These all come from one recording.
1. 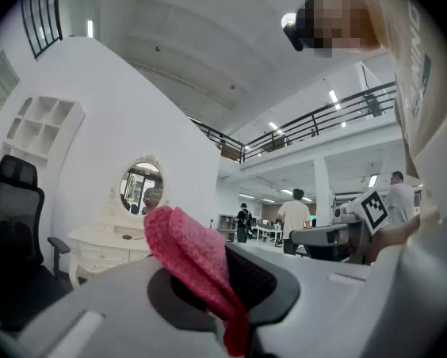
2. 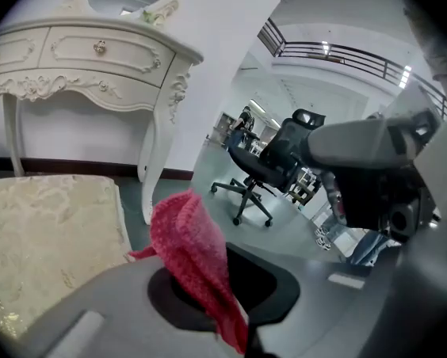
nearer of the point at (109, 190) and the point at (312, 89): the point at (109, 190)
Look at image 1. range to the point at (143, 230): 0.98 m
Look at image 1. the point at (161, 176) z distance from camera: 1.30 m
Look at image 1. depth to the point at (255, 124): 5.64 m
